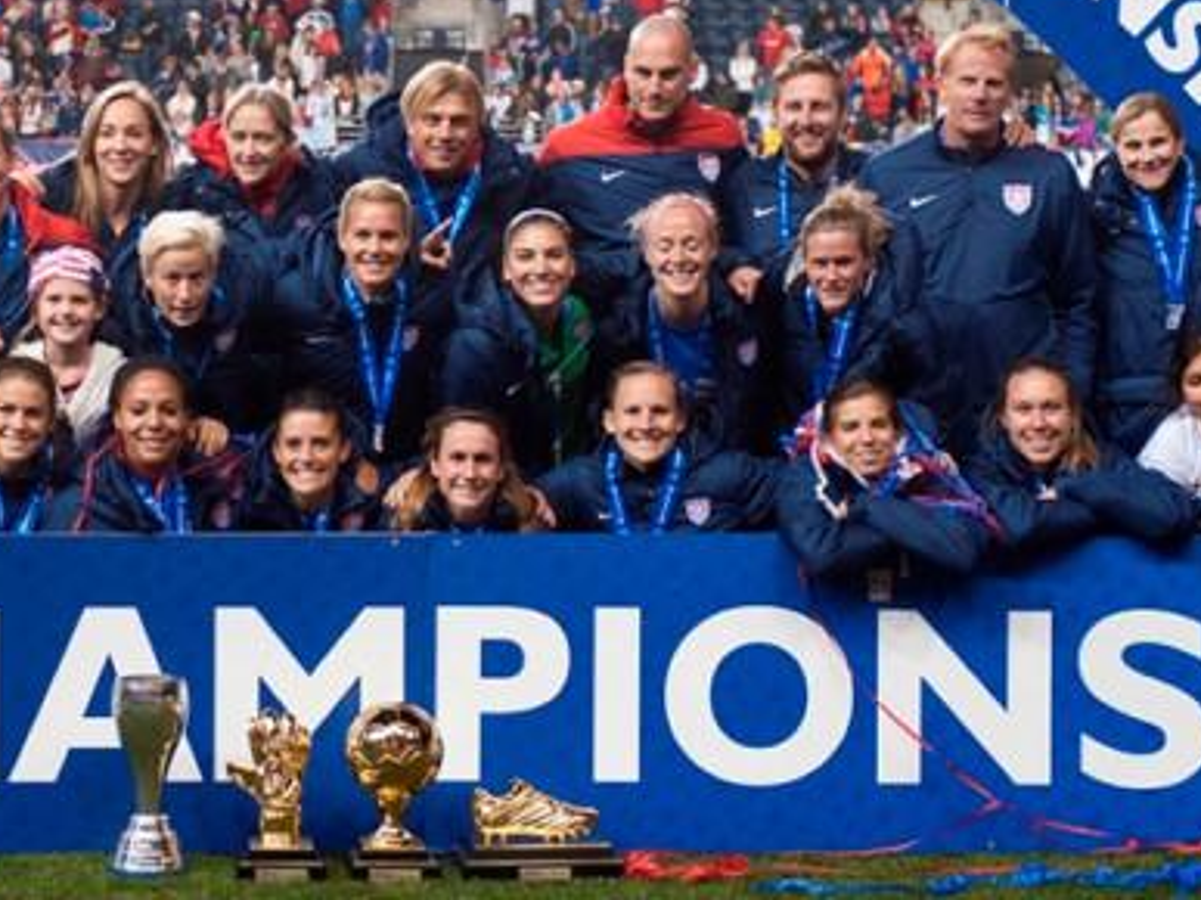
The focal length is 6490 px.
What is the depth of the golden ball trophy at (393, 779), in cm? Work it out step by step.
Opposite edges: (394, 701), (394, 883)
True size ≈ 37.0 cm
Size in pixels = 883 - 701 = 182 px
Depth = focal length × true size / size in pixels = 6490 × 37.0 / 182 = 1319.4 cm
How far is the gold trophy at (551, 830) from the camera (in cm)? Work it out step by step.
Opposite edges: (462, 853), (621, 870)
True size ≈ 33.0 cm
Size in pixels = √((621 - 462)² + (870 - 853)²) = 160 px
Depth = focal length × true size / size in pixels = 6490 × 33.0 / 160 = 1338.6 cm
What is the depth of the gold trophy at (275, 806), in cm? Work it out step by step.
Opposite edges: (264, 710), (283, 883)
True size ≈ 35.7 cm
Size in pixels = √((283 - 264)² + (883 - 710)²) = 174 px
Depth = focal length × true size / size in pixels = 6490 × 35.7 / 174 = 1331.6 cm
